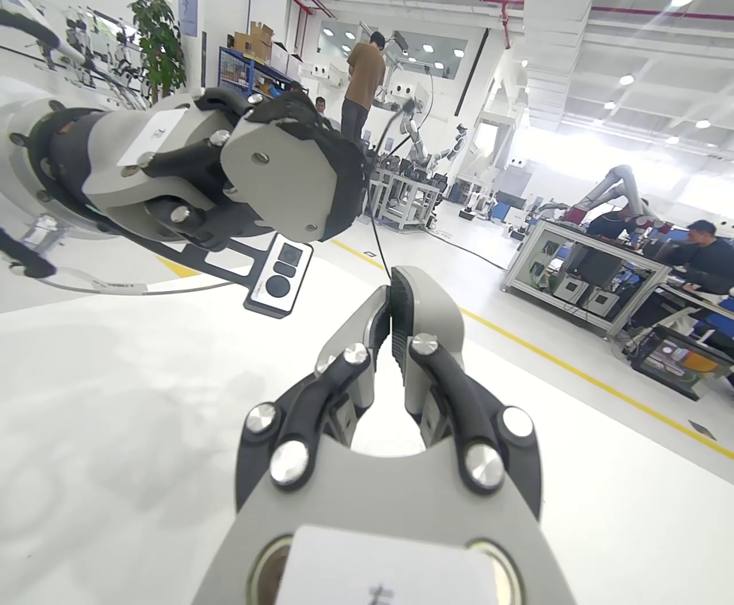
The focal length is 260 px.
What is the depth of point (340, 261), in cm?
239.6
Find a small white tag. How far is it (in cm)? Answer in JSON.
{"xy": [332, 566], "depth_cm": 4.4}
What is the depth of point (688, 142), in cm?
463.9
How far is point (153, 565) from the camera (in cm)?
16.8
